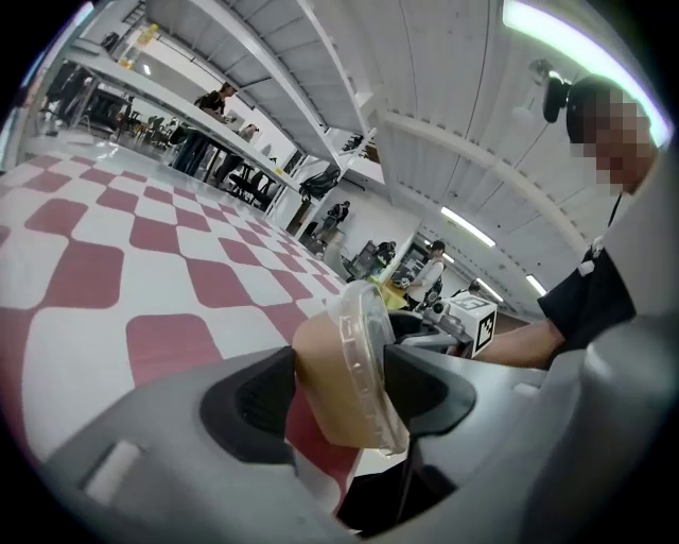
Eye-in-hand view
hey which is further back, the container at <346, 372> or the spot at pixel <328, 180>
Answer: the spot at pixel <328, 180>
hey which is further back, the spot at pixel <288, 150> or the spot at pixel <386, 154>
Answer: the spot at pixel <288, 150>
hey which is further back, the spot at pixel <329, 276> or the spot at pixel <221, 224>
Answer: the spot at pixel <329, 276>
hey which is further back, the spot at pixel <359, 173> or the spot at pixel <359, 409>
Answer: the spot at pixel <359, 173>
